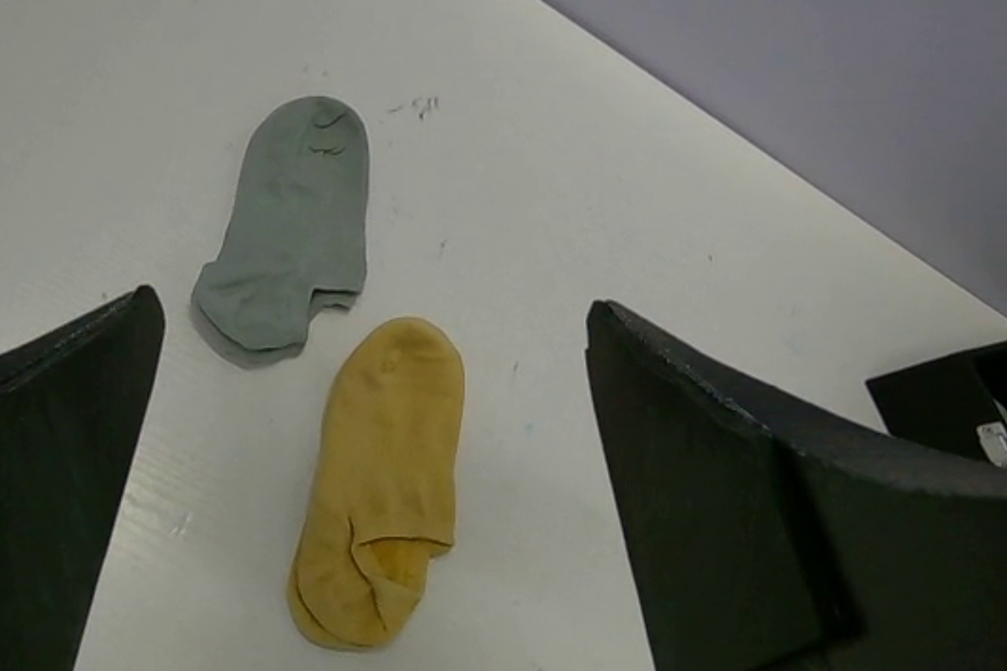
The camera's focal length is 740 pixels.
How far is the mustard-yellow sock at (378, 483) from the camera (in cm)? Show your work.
Actual span ≈ 7.4 cm
Edges: (317, 471), (455, 500)
Span in pixels = sqrt((455 - 317)^2 + (500 - 471)^2) = 141 px
Distance from the camera = focal length * actual span / span in pixels = 740 * 7.4 / 141 = 38.8 cm
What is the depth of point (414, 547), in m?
0.36
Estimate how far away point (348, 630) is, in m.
0.33
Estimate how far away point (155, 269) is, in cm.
38.2
